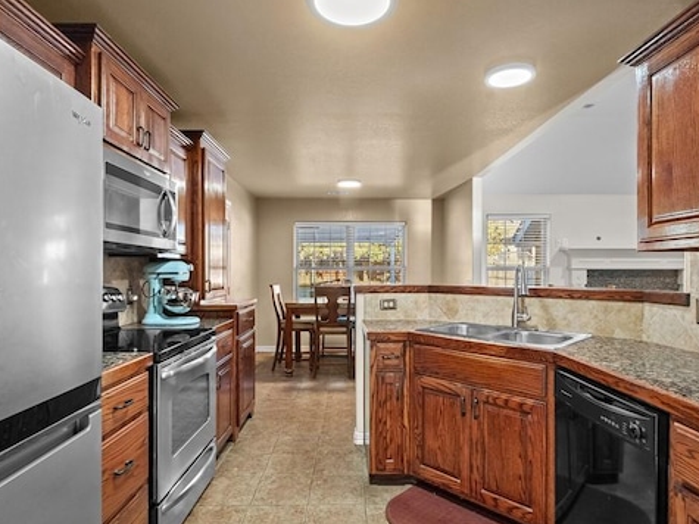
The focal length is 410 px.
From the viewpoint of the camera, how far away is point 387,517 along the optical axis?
6.60ft

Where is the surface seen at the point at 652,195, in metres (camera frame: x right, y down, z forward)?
(1.23, -0.27, 1.64)

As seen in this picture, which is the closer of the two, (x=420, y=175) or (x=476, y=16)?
(x=476, y=16)

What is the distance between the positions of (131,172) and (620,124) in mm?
4647

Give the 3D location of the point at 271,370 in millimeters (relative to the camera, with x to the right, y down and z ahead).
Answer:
(-993, 1386, 5174)

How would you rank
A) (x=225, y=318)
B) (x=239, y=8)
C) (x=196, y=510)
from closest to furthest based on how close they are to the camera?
(x=239, y=8), (x=196, y=510), (x=225, y=318)

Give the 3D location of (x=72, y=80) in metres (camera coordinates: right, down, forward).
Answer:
(-1.16, -0.76, 1.74)

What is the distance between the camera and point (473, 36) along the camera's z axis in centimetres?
194

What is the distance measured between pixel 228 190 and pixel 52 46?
344 centimetres

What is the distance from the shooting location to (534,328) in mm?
2371

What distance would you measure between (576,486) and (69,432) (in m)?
1.77

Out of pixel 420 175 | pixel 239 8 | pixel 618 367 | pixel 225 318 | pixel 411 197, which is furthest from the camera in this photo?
pixel 411 197

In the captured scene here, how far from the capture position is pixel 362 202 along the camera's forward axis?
21.7ft

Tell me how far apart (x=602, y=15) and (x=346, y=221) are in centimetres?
500

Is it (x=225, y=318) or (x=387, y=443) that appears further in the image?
(x=225, y=318)

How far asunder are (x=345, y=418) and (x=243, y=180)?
3.26 metres

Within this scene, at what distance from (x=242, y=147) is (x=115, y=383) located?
2.78 metres

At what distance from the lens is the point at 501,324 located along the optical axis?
2529mm

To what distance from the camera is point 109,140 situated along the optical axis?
1.83m

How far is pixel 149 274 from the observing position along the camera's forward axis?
8.20 ft

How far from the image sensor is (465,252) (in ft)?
17.2

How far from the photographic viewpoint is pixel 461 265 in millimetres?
5449

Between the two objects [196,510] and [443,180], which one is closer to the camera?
[196,510]
